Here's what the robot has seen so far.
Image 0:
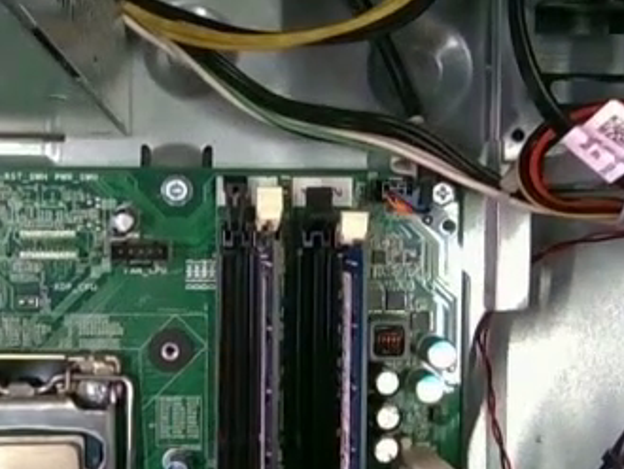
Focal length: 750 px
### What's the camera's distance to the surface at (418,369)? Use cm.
20.8

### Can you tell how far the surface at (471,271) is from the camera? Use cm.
22.3

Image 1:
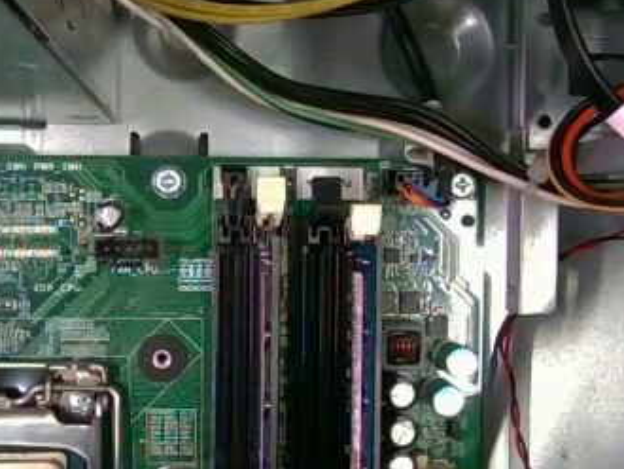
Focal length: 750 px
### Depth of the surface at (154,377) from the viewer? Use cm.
18.2

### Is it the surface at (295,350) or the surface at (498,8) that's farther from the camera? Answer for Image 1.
surface at (498,8)

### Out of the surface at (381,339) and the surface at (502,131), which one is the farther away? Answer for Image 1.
surface at (502,131)

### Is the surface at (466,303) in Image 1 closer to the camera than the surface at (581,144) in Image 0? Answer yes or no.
no

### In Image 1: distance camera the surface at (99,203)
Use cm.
17.9

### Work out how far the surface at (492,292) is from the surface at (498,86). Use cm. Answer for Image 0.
5.9

